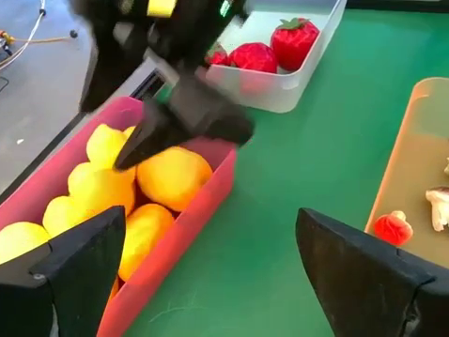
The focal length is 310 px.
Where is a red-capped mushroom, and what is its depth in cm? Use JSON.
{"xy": [393, 230], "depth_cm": 26.0}
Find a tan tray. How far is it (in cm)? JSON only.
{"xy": [439, 130], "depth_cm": 31.3}
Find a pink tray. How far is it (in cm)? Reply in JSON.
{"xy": [44, 186], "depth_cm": 36.2}
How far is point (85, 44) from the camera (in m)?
2.655
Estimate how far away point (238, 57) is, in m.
0.389
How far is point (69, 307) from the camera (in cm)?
6.9
